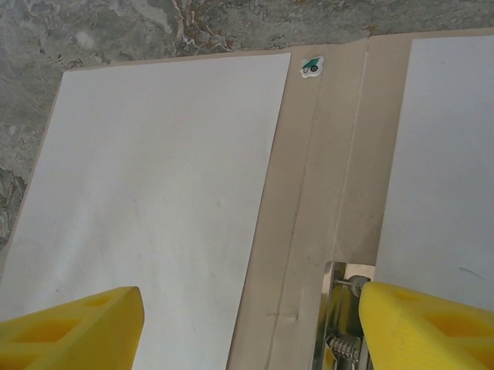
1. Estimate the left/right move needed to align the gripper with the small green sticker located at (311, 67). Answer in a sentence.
The lateral offset of the small green sticker located at (311, 67) from the gripper fingertips is 3.2 cm to the right.
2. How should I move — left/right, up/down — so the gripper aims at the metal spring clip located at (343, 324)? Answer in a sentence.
For the TCP to aim directly at the metal spring clip located at (343, 324), the required in-plane correction is 3.8 cm to the right and 3.2 cm down.
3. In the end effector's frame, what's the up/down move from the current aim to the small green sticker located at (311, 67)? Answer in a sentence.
In the wrist camera image, the vertical offset of the small green sticker located at (311, 67) from the gripper's pointing line is 6.1 cm up.
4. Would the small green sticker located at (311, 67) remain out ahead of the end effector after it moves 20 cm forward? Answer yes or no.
no
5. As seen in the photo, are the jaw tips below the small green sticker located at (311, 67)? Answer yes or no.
Yes.
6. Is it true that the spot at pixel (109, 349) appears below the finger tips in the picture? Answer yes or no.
Yes.
